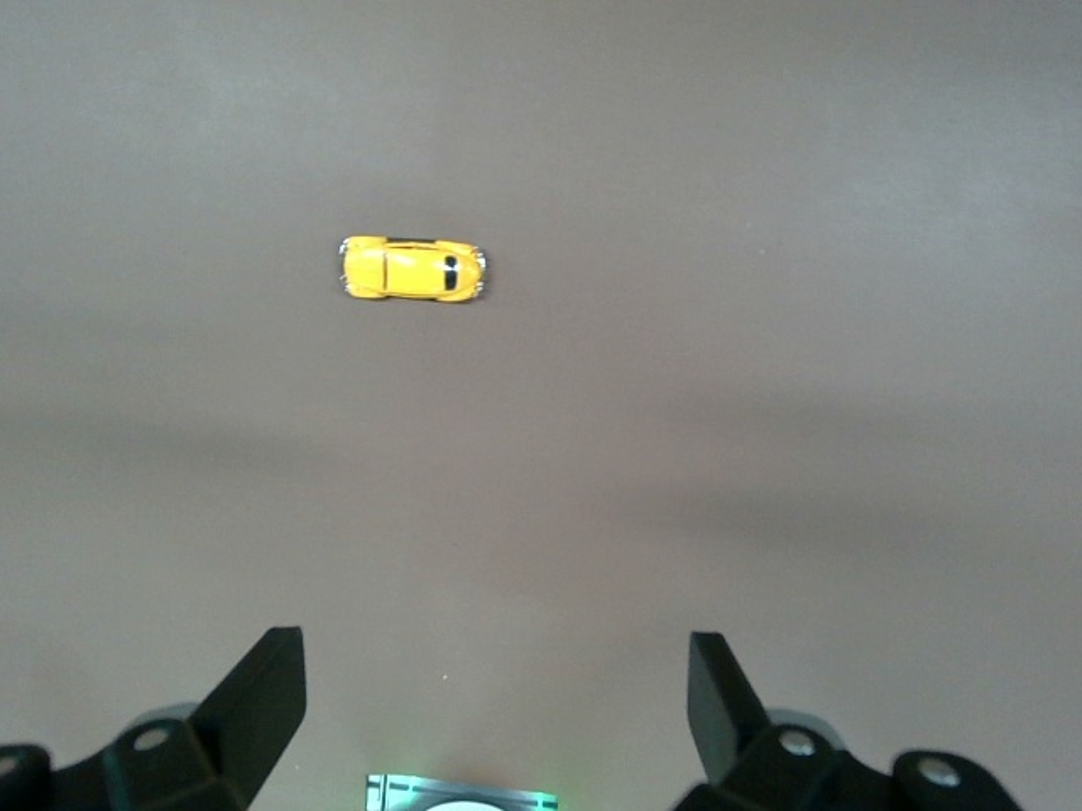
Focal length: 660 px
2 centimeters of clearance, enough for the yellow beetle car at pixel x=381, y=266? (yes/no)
No.
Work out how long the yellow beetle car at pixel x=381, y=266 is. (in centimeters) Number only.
11.0
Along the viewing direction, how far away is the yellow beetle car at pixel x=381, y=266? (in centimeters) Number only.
49.4
